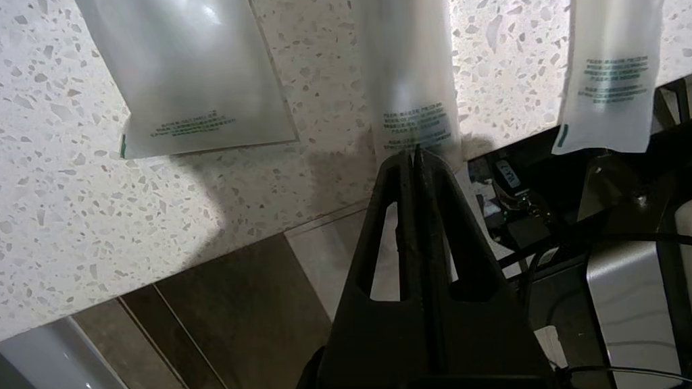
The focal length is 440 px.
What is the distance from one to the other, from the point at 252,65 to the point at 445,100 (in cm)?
7.4

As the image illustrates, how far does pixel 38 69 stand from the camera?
0.583 feet

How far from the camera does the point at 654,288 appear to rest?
294mm

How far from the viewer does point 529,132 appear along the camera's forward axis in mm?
187

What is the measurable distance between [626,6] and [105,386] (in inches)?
25.20

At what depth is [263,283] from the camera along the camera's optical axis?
98.1cm

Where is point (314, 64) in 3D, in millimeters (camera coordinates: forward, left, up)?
(176, 12, 52)

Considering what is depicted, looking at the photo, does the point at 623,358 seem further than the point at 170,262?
Yes

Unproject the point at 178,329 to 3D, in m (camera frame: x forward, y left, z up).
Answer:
(0.626, 0.229, -0.185)

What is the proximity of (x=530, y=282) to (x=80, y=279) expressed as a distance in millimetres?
262

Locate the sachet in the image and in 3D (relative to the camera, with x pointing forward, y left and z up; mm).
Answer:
[177, 48], at (155, 58, 50)

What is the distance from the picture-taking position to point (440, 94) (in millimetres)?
168

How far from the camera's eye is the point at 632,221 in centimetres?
30.2

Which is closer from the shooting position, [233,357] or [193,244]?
[193,244]

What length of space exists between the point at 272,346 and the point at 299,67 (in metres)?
0.804

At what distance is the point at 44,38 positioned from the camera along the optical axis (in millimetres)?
173

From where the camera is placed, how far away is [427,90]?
165 mm

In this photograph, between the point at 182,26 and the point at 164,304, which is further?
the point at 164,304
